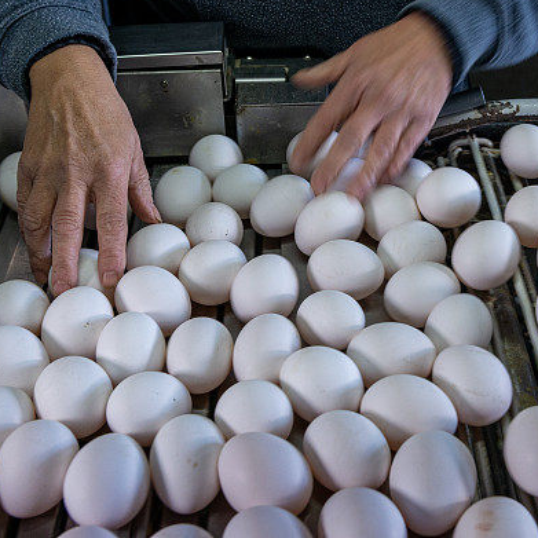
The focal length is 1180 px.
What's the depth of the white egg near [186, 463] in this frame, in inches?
24.2 inches
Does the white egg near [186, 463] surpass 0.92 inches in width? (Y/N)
Y
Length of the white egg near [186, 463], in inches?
2.1 inches
